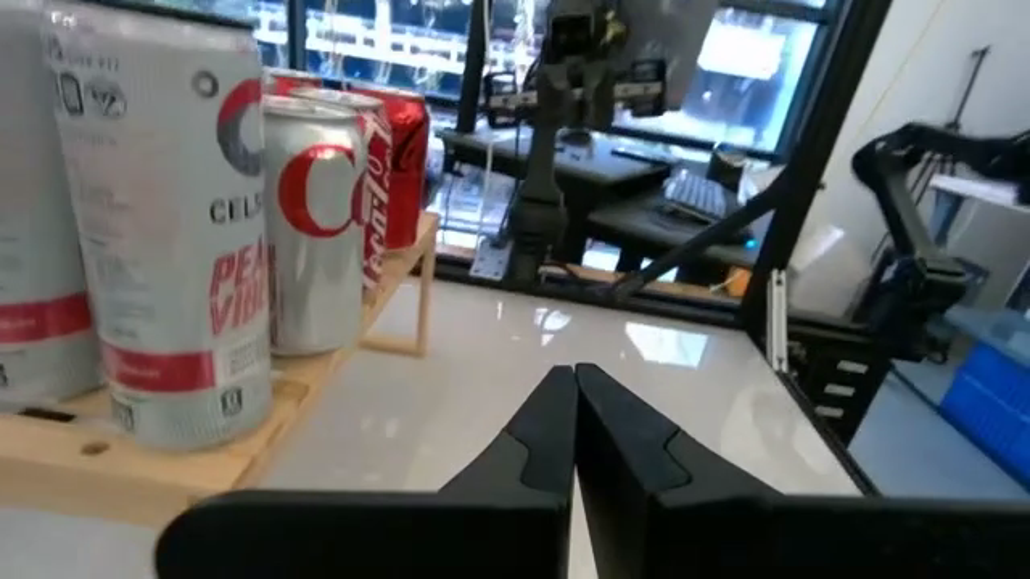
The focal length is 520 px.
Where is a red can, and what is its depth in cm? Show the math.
Location: (406, 103)
Opposite edges: (386, 88), (418, 226)
Span in pixels = sqrt((418 - 386)^2 + (226 - 88)^2) = 142 px
Actual span: about 11.0 cm
Depth = focal length * actual span / span in pixels = 520 * 11.0 / 142 = 40.3 cm
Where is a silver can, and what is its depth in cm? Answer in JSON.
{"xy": [49, 338], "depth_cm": 20.1}
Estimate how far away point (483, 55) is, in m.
1.224
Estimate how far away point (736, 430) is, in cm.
57.3
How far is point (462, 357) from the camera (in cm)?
61.7
